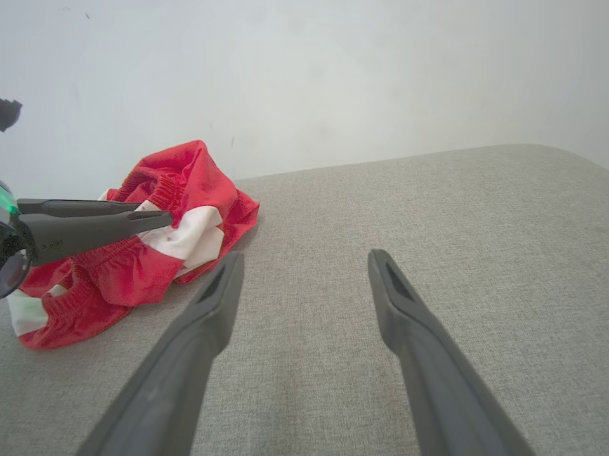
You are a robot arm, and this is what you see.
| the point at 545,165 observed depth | 35 cm. |
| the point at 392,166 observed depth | 39 cm. |
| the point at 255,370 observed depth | 18 cm. |
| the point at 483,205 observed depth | 28 cm. |
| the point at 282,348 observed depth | 18 cm. |
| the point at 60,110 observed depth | 58 cm. |
